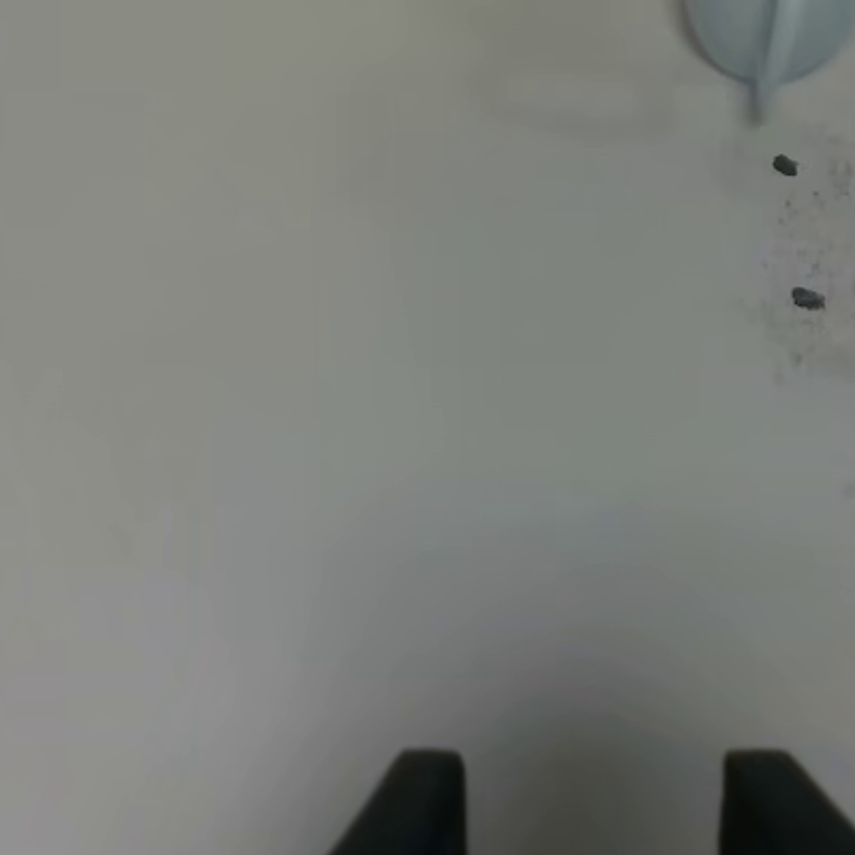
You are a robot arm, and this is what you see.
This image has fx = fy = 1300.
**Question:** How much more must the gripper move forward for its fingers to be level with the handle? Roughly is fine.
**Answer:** 0.40 m.

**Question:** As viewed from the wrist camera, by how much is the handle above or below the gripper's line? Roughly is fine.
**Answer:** Up 0.03 m.

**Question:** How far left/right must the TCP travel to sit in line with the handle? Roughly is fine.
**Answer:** Right 0.08 m.

